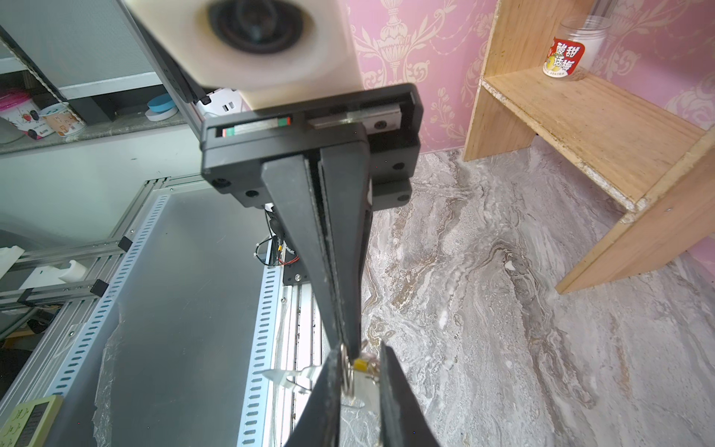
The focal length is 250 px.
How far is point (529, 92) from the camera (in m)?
0.499
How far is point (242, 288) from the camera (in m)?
0.544
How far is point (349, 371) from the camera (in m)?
0.095
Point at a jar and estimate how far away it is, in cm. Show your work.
Position in the image: (582, 33)
Edge pixels: (555, 36), (596, 55)
Apparent span = √((596 - 555)² + (55 - 36)²) = 45 px
Real span ≈ 8.3 cm
Depth = focal length · real span / apparent span = 250 · 8.3 / 45 = 46.1 cm
